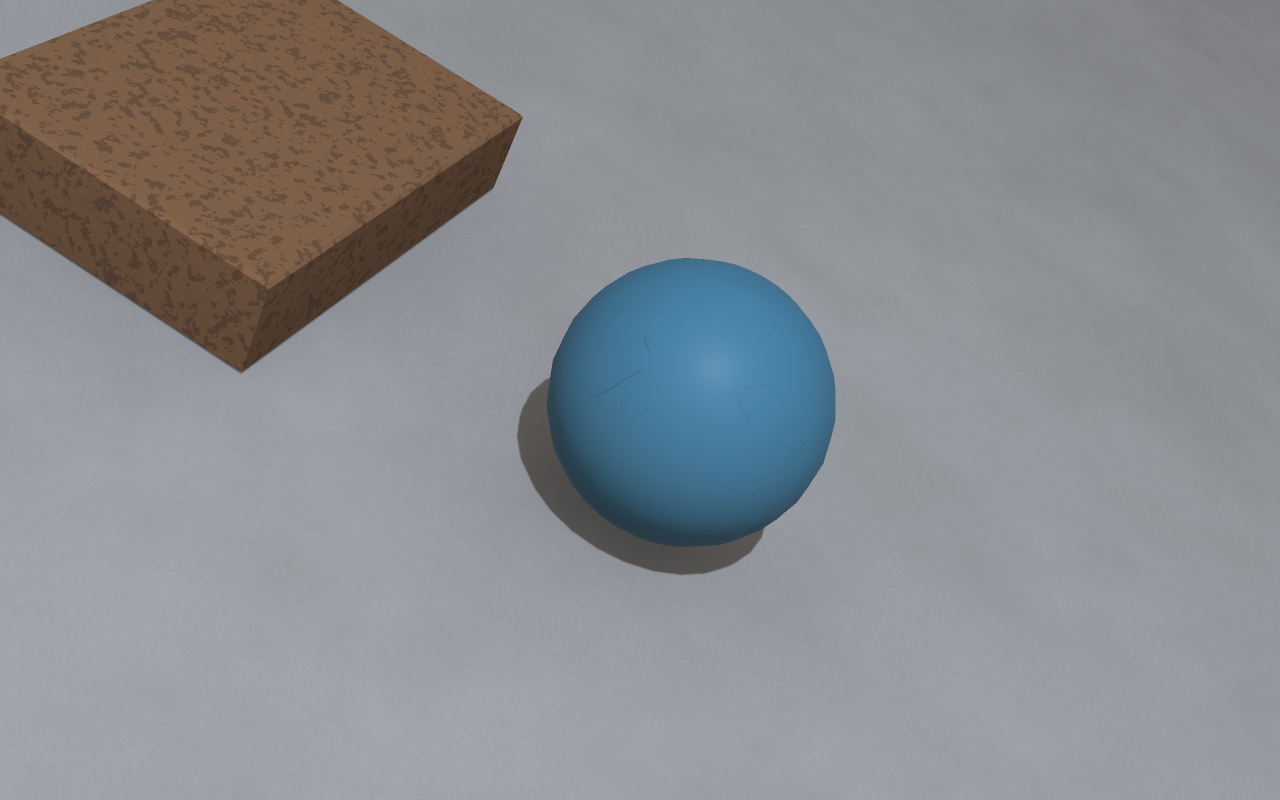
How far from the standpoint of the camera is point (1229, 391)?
18.69 inches

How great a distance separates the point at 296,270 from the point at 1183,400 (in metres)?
0.272

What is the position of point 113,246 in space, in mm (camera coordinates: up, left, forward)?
(30, 102, 309)

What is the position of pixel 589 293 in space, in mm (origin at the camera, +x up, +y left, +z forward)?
(25, 12, 380)

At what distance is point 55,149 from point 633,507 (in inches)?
5.11

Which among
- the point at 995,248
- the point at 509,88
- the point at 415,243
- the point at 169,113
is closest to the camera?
the point at 169,113

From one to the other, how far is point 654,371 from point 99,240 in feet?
0.372

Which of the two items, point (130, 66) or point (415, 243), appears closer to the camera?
point (130, 66)

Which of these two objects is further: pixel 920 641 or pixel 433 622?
pixel 920 641

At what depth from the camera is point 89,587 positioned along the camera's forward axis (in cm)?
26.0

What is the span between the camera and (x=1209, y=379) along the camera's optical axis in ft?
1.560

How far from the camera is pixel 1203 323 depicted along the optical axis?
503 mm

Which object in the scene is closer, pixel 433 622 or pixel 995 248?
pixel 433 622

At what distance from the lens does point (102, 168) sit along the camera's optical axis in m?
0.304

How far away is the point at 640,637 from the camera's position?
30.1 centimetres

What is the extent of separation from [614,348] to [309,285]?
0.222 ft

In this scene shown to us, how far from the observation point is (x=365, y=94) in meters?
0.361

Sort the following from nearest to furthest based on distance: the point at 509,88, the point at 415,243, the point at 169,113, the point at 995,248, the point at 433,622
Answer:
the point at 433,622, the point at 169,113, the point at 415,243, the point at 509,88, the point at 995,248

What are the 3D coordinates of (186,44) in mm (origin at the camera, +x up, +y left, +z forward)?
(78, 99, 347)

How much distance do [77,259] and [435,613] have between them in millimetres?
104

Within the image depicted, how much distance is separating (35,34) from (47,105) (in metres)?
0.067

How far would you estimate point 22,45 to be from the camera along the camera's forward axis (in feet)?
1.191

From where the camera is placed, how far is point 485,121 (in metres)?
0.373
